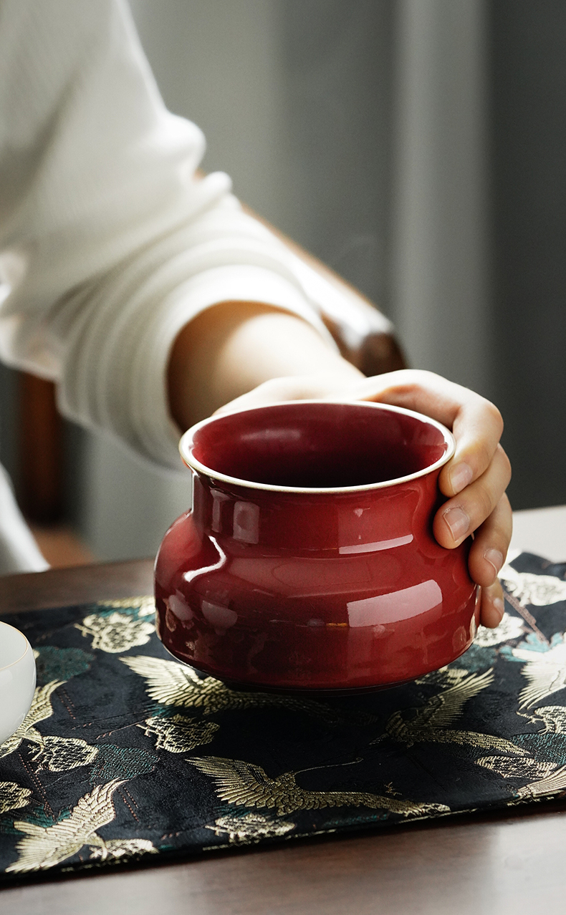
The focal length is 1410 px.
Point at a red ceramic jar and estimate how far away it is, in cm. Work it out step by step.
Location: (314, 549)
Opposite edges: (157, 557), (468, 543)
Apparent span = √((468 - 157)² + (557 - 543)²) = 311 px
True span ≈ 11.8 cm
Depth = focal length · true span / apparent span = 1410 · 11.8 / 311 = 53.5 cm
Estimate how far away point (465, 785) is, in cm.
51.3
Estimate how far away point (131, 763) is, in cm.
53.2
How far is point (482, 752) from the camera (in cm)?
53.3
